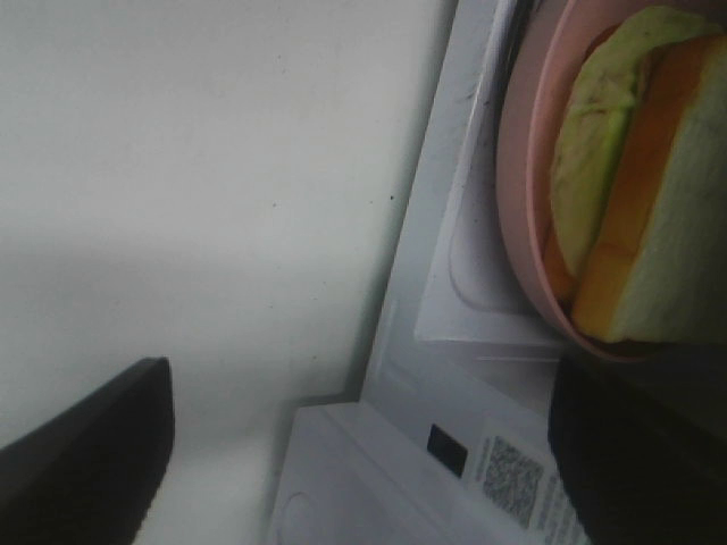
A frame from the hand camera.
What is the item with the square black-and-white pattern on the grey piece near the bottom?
It looks like a printed code, similar to a QR code.
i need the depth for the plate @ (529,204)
The plate @ (529,204) sits about 21.7 centimeters away.
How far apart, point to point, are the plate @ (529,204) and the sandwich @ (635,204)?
5.3 centimeters or so.
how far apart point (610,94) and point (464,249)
It's about 9.1 centimeters.
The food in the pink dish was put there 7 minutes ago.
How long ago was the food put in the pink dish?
It was put there 7 minutes ago.
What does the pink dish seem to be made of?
It seems to be made of plastic.
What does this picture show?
A close view from a gripper's camera shows a pink dish holding what looks like a sandwich with a green leafy layer, beside a plain pale surface and a grey piece with a printed black-and-white code.
